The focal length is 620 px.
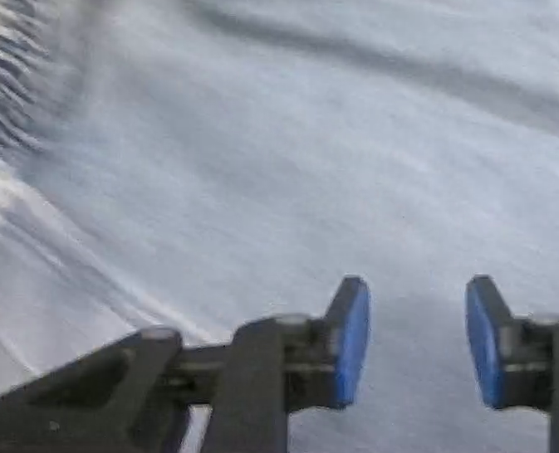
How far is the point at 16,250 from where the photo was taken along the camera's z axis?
181 mm

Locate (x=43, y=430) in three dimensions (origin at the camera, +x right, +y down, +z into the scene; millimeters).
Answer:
(-31, 27, 72)

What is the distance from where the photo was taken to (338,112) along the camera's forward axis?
0.193m

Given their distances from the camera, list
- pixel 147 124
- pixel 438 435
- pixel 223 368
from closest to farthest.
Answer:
1. pixel 223 368
2. pixel 438 435
3. pixel 147 124

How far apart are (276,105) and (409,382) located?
0.312 ft

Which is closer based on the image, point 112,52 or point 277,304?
point 277,304

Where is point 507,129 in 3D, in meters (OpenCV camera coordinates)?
(0.075, -0.031, 0.190)

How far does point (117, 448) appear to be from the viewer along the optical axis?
68 millimetres

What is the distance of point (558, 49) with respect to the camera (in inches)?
8.17

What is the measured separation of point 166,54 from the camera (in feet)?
0.668

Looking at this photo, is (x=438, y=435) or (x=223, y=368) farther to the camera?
(x=438, y=435)

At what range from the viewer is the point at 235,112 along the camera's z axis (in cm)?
19.4

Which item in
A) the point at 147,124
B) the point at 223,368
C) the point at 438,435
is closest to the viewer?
the point at 223,368

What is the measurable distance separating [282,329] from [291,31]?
13.6 cm

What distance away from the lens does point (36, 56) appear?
0.207 meters

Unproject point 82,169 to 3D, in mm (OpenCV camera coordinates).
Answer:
(-63, -16, 187)

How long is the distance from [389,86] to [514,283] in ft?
0.254

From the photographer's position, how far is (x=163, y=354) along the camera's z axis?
94 millimetres

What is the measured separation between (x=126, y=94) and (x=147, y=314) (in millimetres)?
75

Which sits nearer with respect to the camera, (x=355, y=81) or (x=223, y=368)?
(x=223, y=368)

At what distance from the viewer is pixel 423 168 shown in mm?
185

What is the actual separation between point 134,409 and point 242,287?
9.3cm

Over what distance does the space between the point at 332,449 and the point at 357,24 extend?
0.473ft
